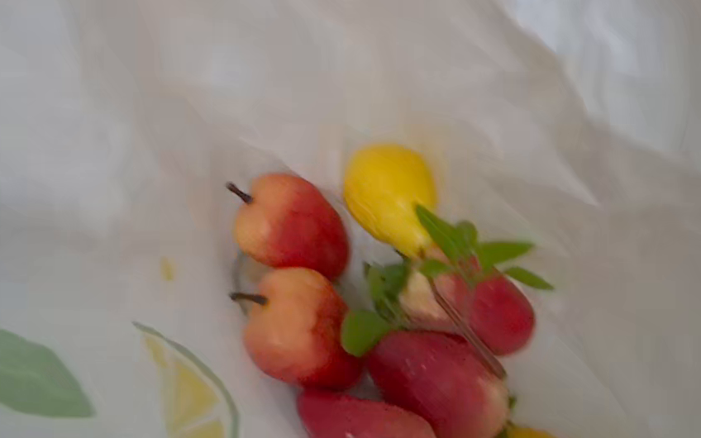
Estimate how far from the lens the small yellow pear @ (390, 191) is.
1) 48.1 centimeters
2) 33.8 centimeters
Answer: 2
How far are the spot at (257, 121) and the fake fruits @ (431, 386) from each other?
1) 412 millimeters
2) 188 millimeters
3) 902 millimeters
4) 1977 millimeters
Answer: 2
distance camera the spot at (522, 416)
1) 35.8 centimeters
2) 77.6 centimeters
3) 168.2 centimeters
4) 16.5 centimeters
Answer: 1
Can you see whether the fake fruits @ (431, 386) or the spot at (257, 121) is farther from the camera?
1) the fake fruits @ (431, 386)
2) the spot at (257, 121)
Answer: 2
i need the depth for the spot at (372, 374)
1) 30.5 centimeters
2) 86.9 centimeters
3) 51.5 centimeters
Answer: 1
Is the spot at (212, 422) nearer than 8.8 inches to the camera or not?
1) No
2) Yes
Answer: 1
